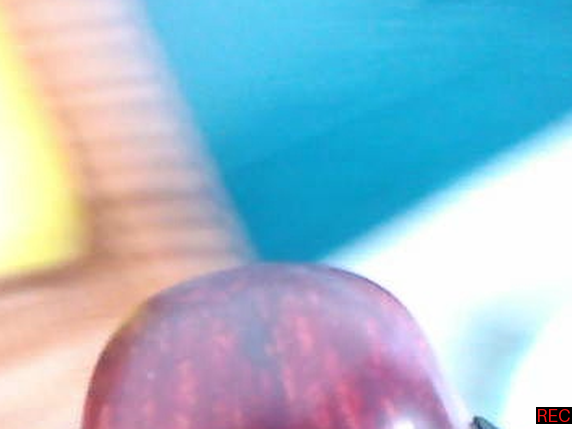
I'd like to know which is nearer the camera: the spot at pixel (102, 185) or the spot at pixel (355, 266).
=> I'd say the spot at pixel (102, 185).
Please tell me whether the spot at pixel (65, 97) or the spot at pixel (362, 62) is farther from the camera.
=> It's the spot at pixel (362, 62).
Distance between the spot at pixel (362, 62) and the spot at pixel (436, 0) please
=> Somewhere around 56 millimeters.
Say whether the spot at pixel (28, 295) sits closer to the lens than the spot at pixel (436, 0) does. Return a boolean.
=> true
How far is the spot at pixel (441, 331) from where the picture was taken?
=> 328 millimeters.
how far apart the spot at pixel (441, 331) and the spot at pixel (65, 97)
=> They're about 187 millimeters apart.
